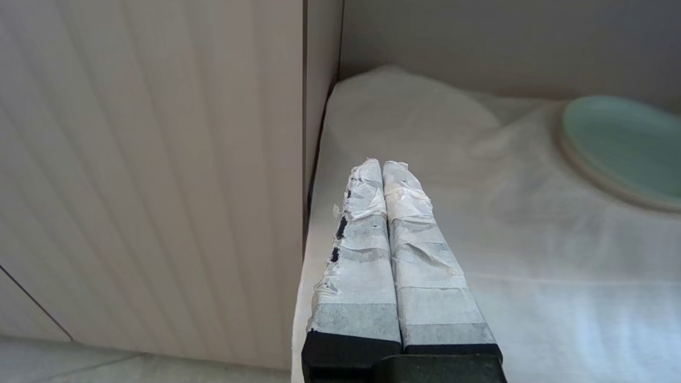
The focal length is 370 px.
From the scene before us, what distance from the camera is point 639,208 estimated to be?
1.225 feet

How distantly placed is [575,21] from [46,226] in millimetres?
718

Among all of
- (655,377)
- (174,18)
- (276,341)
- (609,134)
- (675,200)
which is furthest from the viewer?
(276,341)

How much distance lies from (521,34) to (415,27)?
0.156 m

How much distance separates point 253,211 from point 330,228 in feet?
0.252

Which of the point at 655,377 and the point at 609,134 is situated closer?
the point at 655,377

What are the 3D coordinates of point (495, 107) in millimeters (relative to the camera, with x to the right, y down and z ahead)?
(223, -122, 519)

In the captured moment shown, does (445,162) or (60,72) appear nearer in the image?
(60,72)

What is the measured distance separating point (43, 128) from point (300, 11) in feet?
0.786

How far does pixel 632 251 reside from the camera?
0.357 m

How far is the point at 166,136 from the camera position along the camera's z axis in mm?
291

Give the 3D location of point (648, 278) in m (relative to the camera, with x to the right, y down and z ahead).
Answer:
(0.306, 0.087, 0.347)

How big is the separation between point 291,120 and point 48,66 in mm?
173

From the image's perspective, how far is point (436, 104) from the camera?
496mm

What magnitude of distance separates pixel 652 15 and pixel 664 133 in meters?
0.169

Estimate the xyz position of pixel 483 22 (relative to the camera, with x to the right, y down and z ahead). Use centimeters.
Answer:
(20.9, -24.8, 52.5)

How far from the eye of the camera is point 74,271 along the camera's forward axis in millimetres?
462

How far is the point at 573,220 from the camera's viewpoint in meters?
0.372

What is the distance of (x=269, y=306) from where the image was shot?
478 millimetres

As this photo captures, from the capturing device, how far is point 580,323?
31.1 cm

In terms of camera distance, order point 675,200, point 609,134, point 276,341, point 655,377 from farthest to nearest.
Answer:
1. point 276,341
2. point 609,134
3. point 675,200
4. point 655,377

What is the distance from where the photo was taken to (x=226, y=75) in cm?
24.8

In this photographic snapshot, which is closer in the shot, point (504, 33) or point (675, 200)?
point (675, 200)
